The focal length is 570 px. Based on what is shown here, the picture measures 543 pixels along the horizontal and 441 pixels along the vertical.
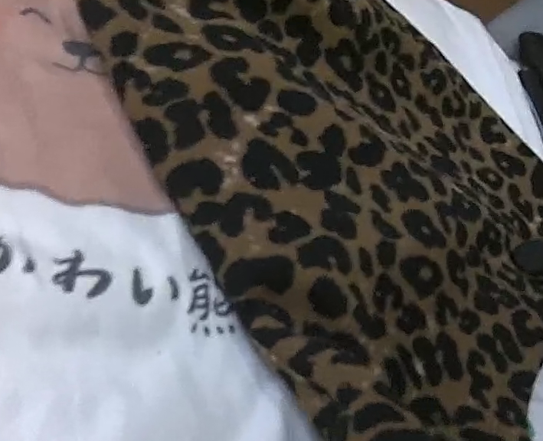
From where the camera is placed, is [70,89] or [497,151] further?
[497,151]

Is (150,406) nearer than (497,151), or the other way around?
(150,406)

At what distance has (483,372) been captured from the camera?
0.807ft

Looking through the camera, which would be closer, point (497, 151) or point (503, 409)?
point (503, 409)

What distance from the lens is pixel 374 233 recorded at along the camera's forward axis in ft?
0.776

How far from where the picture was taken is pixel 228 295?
0.651 feet

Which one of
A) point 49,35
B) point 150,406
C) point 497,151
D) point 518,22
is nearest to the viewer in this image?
point 150,406

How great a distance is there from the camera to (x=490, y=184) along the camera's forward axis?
354 mm

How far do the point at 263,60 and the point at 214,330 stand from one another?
127mm

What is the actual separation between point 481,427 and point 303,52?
205mm

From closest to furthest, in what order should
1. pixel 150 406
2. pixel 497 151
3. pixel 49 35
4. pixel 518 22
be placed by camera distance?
pixel 150 406 < pixel 49 35 < pixel 497 151 < pixel 518 22

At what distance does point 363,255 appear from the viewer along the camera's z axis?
0.735ft

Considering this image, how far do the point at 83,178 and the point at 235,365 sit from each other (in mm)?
85

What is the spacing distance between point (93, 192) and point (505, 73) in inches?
14.73

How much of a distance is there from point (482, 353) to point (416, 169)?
0.326 feet

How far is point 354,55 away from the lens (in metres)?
0.309

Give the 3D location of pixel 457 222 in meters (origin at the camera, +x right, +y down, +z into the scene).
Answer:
(0.096, -0.001, 0.283)

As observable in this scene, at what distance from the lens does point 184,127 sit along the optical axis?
8.36 inches

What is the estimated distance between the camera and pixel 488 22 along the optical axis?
0.508 metres

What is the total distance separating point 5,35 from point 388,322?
0.196m

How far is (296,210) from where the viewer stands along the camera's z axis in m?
0.218

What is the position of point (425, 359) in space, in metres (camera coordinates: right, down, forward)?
(0.065, 0.059, 0.230)

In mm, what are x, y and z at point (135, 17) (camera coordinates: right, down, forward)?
(-59, -88, 226)
